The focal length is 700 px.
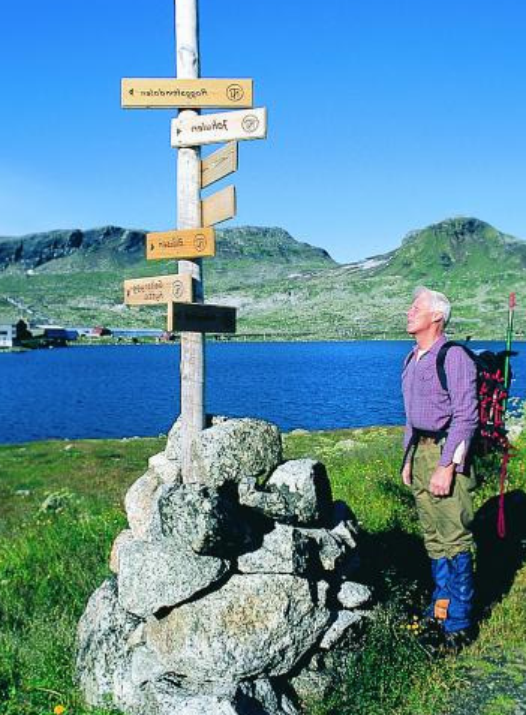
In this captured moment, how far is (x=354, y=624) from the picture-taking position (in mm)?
6388

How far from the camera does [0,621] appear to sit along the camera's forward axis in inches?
323

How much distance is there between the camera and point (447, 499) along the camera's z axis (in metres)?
7.01

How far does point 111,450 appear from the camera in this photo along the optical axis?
37773mm

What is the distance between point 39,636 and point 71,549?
3290 mm

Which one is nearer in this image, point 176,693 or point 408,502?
point 176,693

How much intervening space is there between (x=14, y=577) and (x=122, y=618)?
3855 mm

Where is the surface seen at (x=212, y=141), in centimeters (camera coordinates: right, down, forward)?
(-51, -217, 697)

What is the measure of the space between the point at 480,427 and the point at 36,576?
6197 mm

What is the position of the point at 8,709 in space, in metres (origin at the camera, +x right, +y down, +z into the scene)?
(-2.11, 2.92, 5.94)

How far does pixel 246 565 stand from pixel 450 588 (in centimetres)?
236

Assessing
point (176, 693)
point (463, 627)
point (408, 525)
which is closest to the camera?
point (176, 693)

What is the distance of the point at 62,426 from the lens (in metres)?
57.5

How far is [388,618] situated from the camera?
6.70 metres

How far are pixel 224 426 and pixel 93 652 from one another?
2.33 metres

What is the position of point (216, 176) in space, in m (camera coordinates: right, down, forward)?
(-0.47, -1.86, 7.09)

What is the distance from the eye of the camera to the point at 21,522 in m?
21.8

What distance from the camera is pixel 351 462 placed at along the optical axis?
18341 millimetres

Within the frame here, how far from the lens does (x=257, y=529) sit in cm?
652

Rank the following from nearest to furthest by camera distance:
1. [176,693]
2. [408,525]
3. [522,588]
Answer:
[176,693]
[522,588]
[408,525]

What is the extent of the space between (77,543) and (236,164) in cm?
671

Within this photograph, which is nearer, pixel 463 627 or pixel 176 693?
pixel 176 693

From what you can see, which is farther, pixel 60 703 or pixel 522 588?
pixel 522 588
